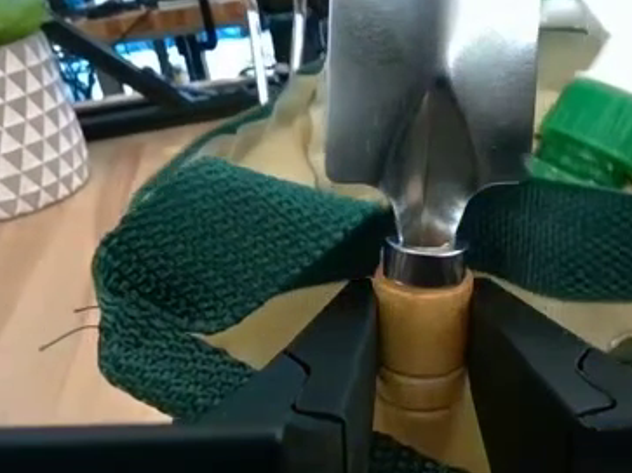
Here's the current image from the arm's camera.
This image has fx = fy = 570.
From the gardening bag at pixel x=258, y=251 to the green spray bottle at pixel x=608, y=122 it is 99mm.
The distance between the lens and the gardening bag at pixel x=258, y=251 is 99mm.
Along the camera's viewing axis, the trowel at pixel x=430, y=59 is 86mm out.
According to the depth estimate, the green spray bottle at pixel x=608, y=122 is 138mm from the camera.
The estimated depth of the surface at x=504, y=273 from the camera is 103mm.
